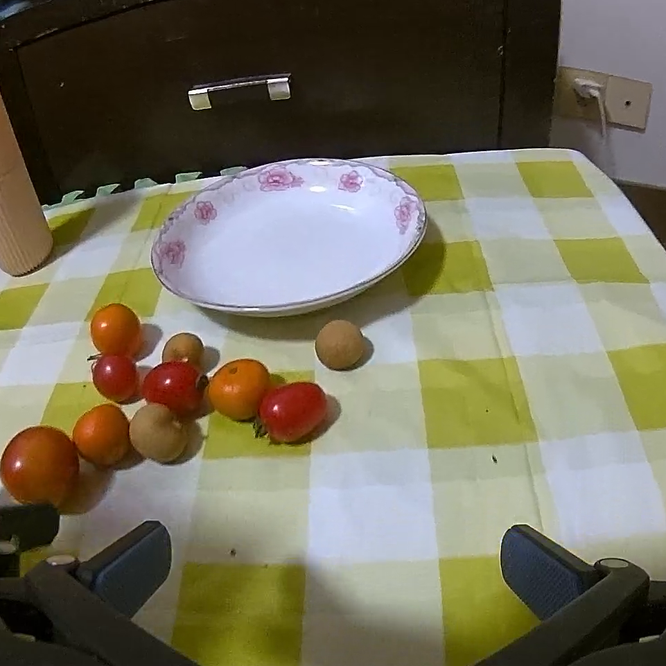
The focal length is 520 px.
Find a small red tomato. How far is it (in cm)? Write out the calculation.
Location: (290, 410)
Endpoints: (258, 412), (326, 412)
Apparent span = 326 - 258 = 68 px
Real span ≈ 3.2 cm
Depth = focal length * real span / apparent span = 520 * 3.2 / 68 = 24.5 cm
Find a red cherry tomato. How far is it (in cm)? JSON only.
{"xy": [113, 373], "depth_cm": 26.6}
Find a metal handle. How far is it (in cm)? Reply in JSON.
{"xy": [278, 88], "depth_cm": 36.8}
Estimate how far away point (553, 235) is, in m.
0.334
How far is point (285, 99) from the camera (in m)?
0.390
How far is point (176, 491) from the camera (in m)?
0.240
